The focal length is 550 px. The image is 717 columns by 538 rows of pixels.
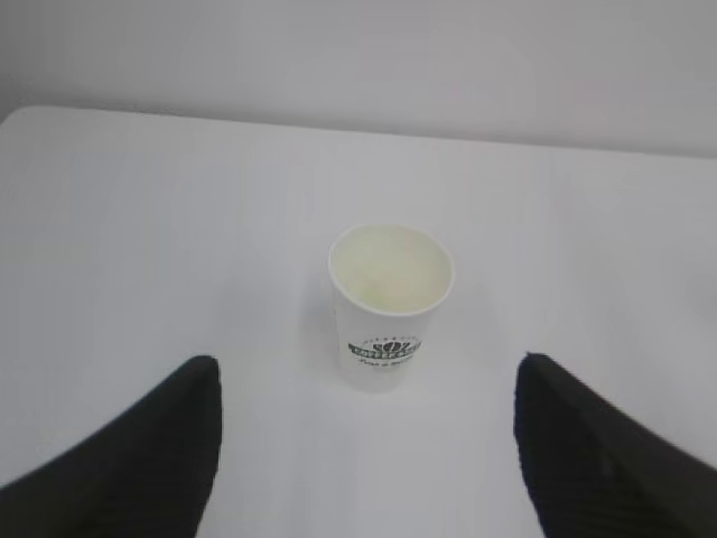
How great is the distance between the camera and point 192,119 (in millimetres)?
713

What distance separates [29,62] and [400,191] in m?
0.49

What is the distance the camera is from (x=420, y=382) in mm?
453

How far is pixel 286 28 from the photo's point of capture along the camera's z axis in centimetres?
65.0

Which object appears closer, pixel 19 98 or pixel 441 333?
pixel 441 333

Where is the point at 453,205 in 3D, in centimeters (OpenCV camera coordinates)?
(10.9, -5.2, 63.2)

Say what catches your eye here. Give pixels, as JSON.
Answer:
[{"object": "cup", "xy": [391, 306]}]

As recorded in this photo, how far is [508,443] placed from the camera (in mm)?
422

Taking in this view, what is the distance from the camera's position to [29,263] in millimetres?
505

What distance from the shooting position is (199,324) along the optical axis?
0.47m

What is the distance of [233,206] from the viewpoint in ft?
1.95

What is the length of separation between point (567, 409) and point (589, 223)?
0.59 metres

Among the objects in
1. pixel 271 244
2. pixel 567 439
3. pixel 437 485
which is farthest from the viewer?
pixel 271 244

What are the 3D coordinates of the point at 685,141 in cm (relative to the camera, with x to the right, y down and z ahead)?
(43.6, -14.6, 74.3)

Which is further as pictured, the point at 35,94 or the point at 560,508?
the point at 35,94

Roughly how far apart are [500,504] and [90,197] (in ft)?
1.59

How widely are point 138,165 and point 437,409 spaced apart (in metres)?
0.43

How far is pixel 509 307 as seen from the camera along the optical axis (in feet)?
1.72
